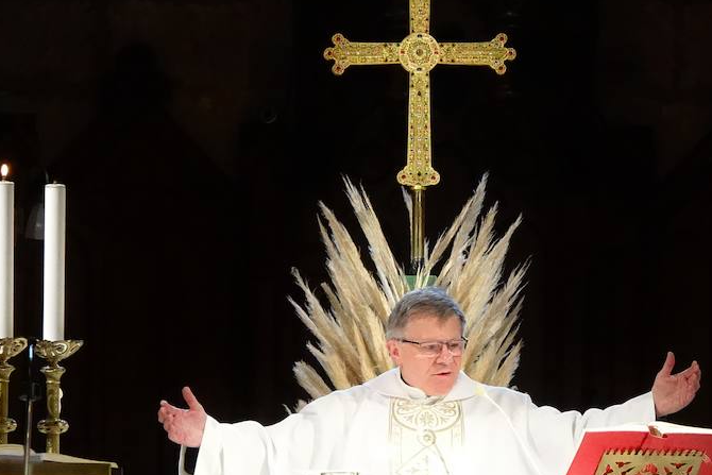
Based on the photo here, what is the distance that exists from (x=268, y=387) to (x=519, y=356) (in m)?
1.01

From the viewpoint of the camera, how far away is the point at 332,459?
46.0 ft

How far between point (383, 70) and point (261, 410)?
1.54m

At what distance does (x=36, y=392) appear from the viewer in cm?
1080

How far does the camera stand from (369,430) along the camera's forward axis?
14.1 metres

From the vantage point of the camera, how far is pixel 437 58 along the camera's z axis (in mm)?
15326

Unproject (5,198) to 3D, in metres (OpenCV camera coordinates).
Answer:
(-1.07, -0.12, 12.99)

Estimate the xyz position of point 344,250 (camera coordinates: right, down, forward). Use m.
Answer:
(-0.04, 0.04, 14.88)

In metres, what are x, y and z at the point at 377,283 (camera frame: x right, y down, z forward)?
(0.08, 0.17, 15.40)

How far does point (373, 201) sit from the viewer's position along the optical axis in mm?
17066

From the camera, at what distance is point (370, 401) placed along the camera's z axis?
14.2 meters

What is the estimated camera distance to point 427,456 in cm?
1404

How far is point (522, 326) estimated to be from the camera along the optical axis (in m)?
17.0

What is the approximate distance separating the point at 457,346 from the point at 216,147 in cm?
373

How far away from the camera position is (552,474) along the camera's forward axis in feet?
46.3
